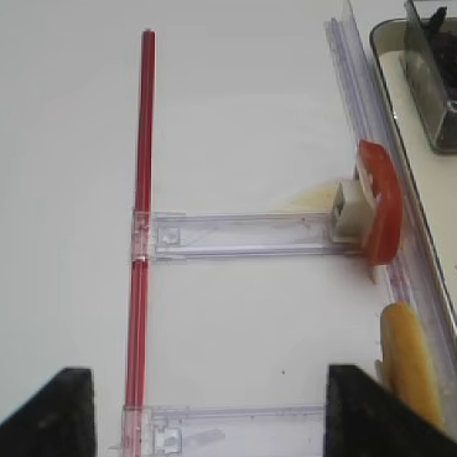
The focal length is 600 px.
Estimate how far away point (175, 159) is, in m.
0.453
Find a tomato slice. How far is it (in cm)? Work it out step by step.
Pixel: (383, 240)
Edges: (378, 144), (386, 263)
Apparent span = √((386 - 378)² + (263 - 144)²) = 119 px
Actual span ≈ 7.5 cm
Depth = focal length · actual span / apparent span = 600 · 7.5 / 119 = 37.8 cm
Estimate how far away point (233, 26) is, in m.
0.542
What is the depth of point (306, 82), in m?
0.500
